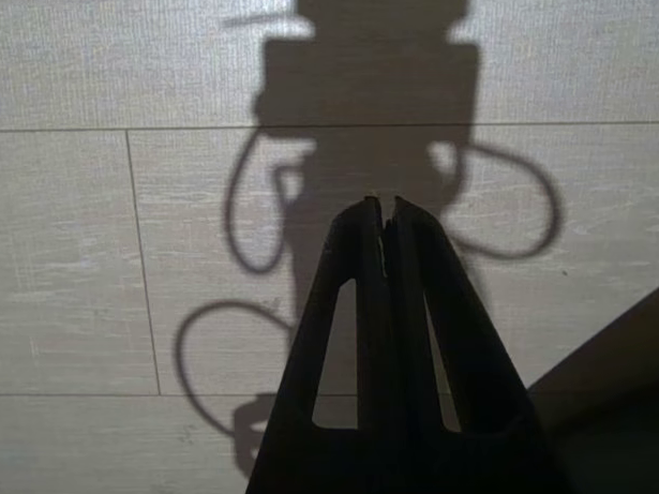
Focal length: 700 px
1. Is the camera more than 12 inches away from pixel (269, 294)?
yes
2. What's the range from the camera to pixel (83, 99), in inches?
16.7
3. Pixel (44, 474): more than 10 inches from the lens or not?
yes
